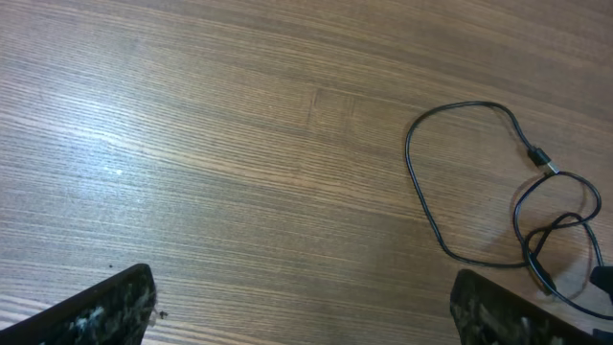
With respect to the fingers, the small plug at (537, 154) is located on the right.
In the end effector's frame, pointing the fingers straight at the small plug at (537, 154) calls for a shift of 231 millimeters right and 46 millimeters down.
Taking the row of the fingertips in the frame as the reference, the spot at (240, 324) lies below it.
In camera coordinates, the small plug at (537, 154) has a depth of 307 millimeters.
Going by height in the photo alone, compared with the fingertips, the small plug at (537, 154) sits higher.
